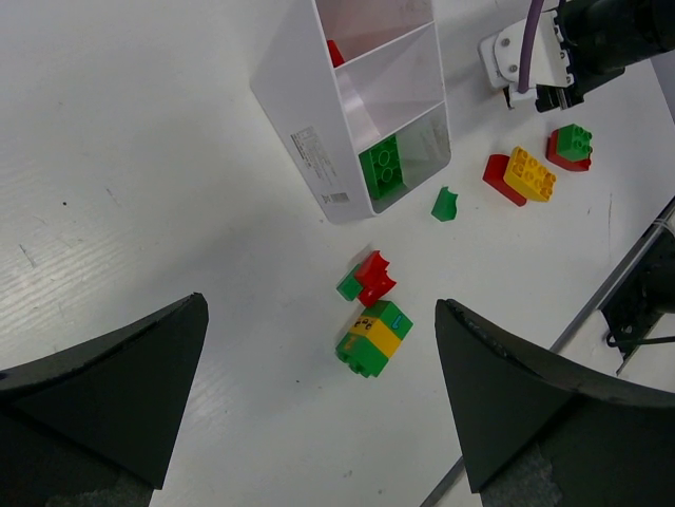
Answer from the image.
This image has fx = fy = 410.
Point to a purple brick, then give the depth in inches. I'd need a view that shows the purple brick, and this one doesn't.
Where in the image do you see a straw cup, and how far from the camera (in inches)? I'd need a view that shows the straw cup, and this one doesn't.
